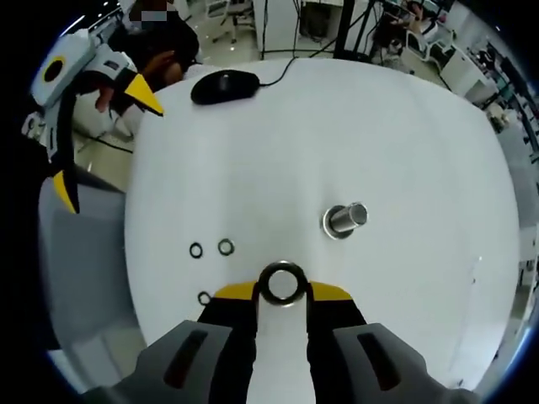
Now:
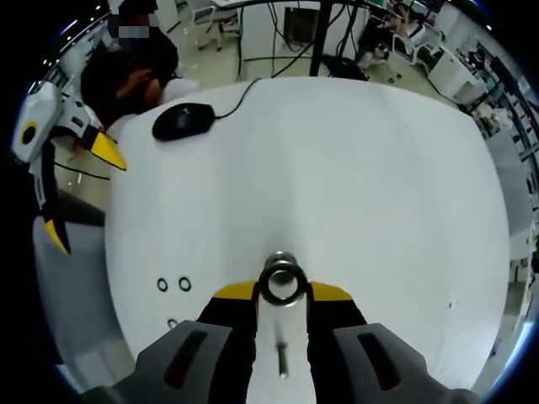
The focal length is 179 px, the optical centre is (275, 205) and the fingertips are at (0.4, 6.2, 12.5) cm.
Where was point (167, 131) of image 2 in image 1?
[208, 94]
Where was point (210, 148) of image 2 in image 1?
[250, 115]
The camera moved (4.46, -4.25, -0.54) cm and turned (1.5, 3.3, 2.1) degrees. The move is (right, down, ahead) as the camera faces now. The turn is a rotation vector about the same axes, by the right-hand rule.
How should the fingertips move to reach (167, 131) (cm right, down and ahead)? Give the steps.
In image 1: (208, 94)
Lens distortion: too large to triangulate
Depth by eye ≈ 21.5 cm
Right of the camera ≈ -16.2 cm
Down from the camera ≈ -11.0 cm
Offset = (right, down, depth) - fingertips = (-16.2, -11.0, 21.5) - (0.4, 6.2, 12.5) = (-16.6, -17.2, 9.0) cm
Between the fingers? no
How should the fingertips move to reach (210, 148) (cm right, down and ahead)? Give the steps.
In image 1: (250, 115)
Lens distortion: too large to triangulate
Depth by eye ≈ 22.7 cm
Right of the camera ≈ -9.0 cm
Down from the camera ≈ -7.9 cm
Offset = (right, down, depth) - fingertips = (-9.0, -7.9, 22.7) - (0.4, 6.2, 12.5) = (-9.4, -14.1, 10.2) cm
Between the fingers? no
